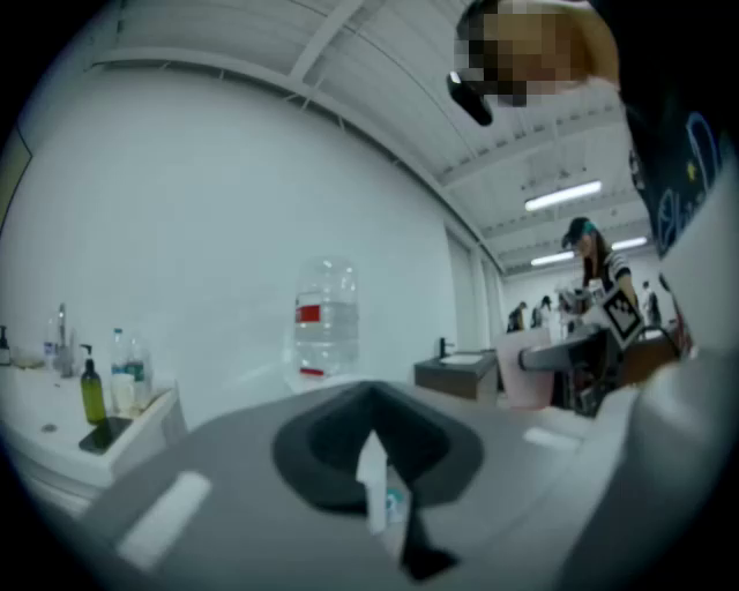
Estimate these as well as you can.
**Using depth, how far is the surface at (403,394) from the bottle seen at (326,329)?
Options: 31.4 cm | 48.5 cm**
48.5 cm

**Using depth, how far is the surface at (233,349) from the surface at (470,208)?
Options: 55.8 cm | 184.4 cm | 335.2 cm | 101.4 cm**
335.2 cm

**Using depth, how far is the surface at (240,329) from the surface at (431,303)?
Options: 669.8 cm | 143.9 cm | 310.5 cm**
143.9 cm

